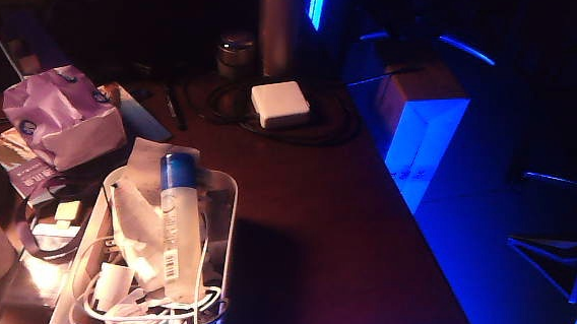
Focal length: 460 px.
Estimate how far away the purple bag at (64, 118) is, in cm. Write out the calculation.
Physical size ≈ 13.2 cm
Edge pixels: (42, 73), (86, 161)
Size in the image = sqrt((86 - 42)^2 + (161 - 73)^2) = 98 px
Depth = focal length * physical size / size in the image = 460 * 13.2 / 98 = 62.0 cm
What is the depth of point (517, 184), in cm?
171.7
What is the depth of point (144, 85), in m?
0.755
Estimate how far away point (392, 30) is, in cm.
205.5
